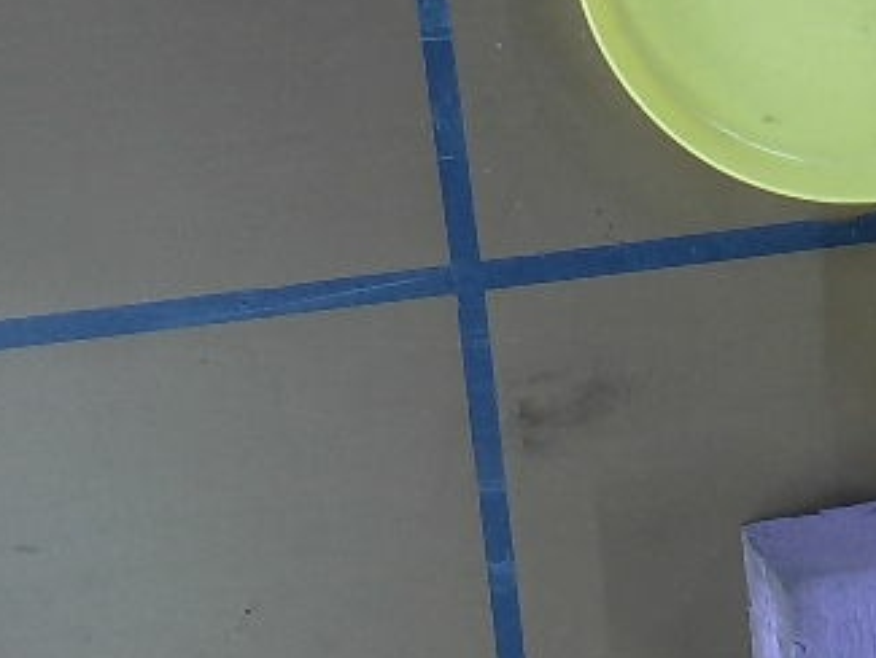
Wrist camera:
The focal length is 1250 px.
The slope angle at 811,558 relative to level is 88 degrees.
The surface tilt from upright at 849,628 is 86 degrees.
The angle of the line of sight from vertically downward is 10 degrees.
